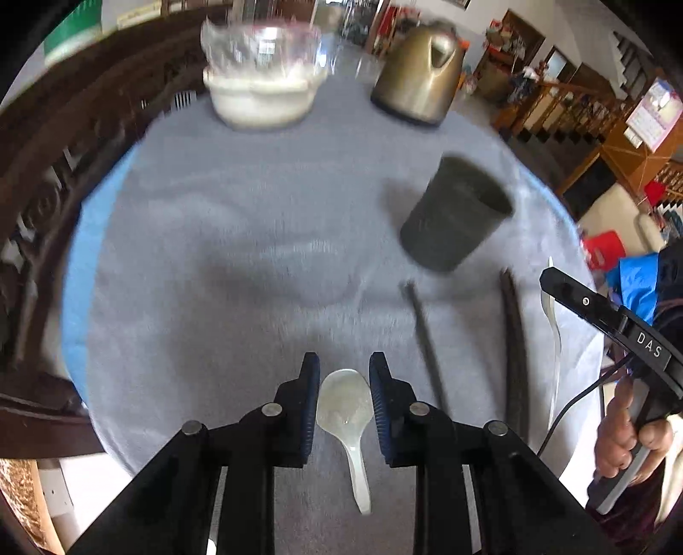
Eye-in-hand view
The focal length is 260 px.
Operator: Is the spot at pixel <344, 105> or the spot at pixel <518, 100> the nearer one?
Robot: spot at pixel <344, 105>
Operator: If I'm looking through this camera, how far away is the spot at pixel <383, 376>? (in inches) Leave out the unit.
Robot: 4.0
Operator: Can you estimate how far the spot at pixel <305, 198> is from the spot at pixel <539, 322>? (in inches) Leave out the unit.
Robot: 13.1
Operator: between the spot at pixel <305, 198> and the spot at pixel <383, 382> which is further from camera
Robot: spot at pixel <305, 198>
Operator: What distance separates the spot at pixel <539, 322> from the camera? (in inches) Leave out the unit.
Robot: 10.7
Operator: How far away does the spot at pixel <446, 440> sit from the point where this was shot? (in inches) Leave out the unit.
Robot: 2.5
